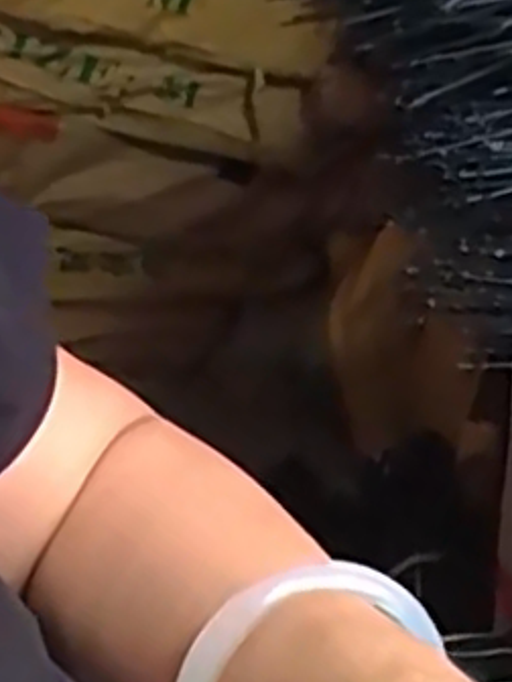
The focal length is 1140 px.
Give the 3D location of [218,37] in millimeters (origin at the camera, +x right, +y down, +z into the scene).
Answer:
(-41, -326, 1225)

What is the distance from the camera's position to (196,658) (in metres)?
0.262

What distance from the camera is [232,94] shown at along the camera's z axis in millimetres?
1296

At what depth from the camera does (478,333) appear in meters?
0.483

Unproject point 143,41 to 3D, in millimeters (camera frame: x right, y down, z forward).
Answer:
(-125, -331, 1258)

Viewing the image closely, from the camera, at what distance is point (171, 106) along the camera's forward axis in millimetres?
1325

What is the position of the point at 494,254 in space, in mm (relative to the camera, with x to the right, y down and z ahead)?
(103, -38, 498)

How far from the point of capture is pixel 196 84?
128.9 cm

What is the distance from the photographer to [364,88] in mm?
1198

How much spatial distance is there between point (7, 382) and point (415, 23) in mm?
367

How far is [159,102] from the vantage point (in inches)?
52.26

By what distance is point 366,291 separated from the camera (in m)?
1.288

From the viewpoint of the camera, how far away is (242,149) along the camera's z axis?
135.0cm
